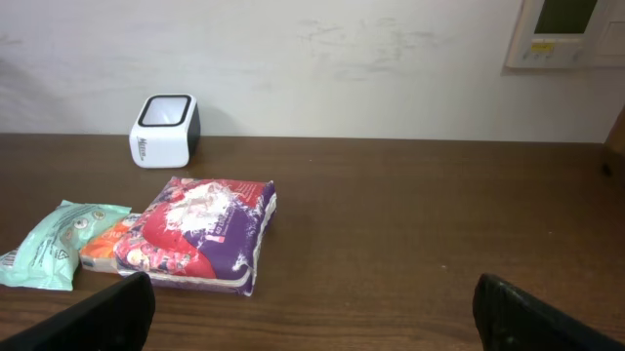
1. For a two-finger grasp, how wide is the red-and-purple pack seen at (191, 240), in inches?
4.7 inches
